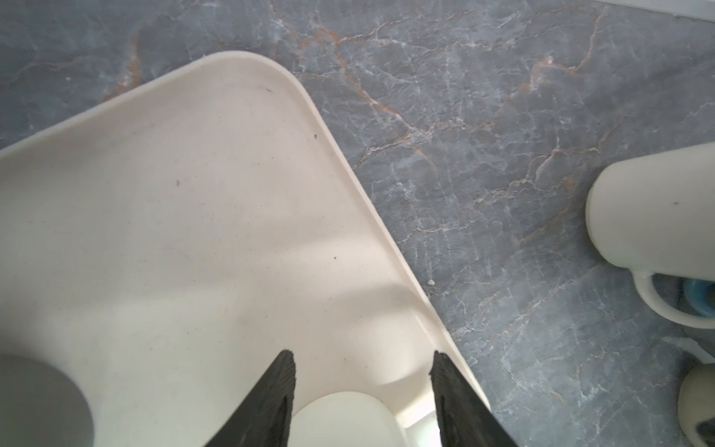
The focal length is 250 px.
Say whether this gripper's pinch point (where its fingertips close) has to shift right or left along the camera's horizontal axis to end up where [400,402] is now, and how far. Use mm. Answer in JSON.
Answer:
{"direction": "right", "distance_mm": 23}

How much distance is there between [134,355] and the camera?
0.392 ft

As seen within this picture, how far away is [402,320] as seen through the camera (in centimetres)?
15.7

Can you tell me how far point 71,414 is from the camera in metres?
0.109

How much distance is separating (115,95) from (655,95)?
41.4cm

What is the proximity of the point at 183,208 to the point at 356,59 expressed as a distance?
12.6 cm

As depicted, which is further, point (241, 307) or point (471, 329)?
point (471, 329)

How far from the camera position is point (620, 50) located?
0.730 feet

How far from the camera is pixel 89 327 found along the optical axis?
11.5 centimetres

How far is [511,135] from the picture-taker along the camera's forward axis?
187mm

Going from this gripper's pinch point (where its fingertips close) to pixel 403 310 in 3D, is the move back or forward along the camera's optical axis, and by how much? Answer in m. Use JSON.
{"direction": "forward", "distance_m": 0.063}

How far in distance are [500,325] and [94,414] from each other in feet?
0.765

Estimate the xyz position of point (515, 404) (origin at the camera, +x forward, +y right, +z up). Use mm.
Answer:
(184, 111, -127)

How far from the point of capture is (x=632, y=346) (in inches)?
8.67

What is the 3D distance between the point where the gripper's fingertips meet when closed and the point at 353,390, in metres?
0.069

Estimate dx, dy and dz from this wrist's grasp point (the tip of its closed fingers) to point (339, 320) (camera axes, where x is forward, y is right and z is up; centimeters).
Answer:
(5.2, -1.4, -0.4)

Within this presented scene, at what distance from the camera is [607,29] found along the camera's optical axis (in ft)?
0.716

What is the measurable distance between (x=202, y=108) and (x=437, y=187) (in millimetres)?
142

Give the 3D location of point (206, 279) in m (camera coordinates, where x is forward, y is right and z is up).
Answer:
(0.128, -0.082, -0.028)

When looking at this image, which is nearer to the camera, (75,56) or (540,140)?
(75,56)

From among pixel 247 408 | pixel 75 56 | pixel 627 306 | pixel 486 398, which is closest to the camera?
pixel 247 408

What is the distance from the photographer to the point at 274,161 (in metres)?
0.137

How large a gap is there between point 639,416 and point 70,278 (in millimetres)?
416

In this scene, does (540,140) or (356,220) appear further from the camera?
(540,140)

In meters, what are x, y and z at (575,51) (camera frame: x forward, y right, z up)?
(0.207, 0.174, 0.132)

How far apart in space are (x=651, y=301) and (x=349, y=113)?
0.261 metres

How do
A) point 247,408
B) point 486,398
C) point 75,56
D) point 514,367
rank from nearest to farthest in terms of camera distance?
point 247,408, point 75,56, point 486,398, point 514,367
